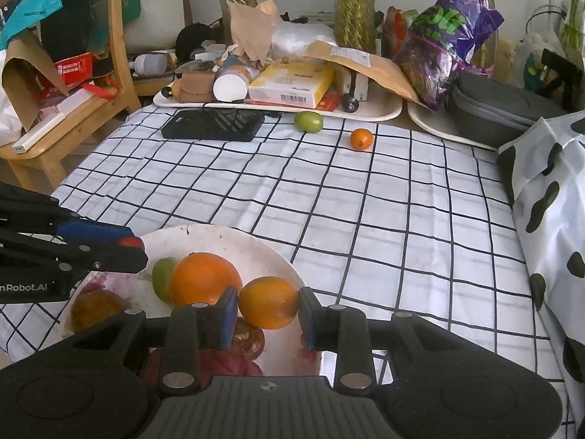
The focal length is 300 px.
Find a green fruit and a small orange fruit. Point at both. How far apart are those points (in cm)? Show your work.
Green fruit: at (306, 121), depth ≈ 37.7 cm
Small orange fruit: at (360, 137), depth ≈ 33.9 cm
Gap in the image plane ≈ 6.7 cm
Depth gap = 37.7 − 33.9 = 3.8 cm
Total distance = √(gap in the image plane² + depth gap²) = √(6.7² + 3.8²) = 7.7 cm
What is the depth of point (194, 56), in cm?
75.2
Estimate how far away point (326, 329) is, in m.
0.096
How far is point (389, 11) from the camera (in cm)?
64.6
